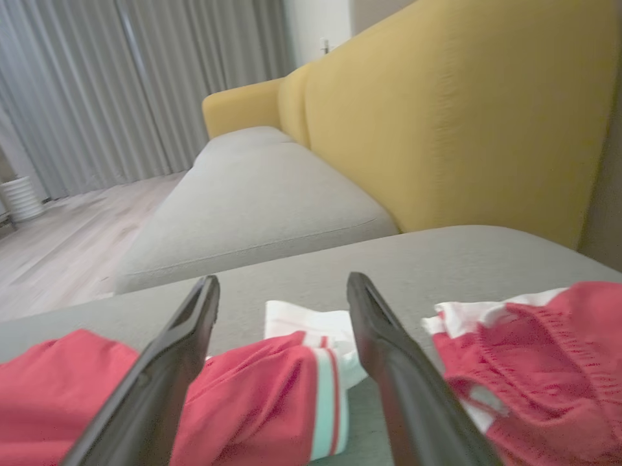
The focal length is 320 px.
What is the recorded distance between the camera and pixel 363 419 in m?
0.189

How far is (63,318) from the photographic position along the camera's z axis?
0.348 m

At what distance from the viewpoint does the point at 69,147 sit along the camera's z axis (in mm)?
3216

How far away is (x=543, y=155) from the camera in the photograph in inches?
20.89

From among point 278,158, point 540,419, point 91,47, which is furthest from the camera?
point 91,47

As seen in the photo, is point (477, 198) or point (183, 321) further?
point (477, 198)

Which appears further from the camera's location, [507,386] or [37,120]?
[37,120]

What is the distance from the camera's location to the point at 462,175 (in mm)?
525

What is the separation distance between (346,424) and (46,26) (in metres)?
4.200

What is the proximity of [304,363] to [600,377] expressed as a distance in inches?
5.47

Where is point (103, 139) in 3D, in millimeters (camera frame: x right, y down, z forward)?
(-2199, -1004, 3262)

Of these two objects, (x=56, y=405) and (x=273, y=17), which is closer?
(x=56, y=405)

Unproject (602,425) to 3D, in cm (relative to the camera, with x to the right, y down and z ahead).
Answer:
(12.4, 8.2, 13.5)

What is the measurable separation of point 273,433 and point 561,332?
0.526 feet

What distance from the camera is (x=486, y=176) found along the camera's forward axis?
0.529 m

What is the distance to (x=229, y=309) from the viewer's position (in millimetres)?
312

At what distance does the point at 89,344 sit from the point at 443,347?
0.841 feet

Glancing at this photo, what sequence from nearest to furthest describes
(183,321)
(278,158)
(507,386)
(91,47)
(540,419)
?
(183,321) → (540,419) → (507,386) → (278,158) → (91,47)

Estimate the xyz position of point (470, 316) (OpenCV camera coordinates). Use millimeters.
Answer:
(116, 61, 240)

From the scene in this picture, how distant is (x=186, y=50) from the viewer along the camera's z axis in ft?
10.339

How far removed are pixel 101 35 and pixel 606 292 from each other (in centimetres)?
400.4

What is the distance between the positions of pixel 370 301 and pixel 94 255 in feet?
6.142

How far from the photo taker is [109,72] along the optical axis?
3.077 m
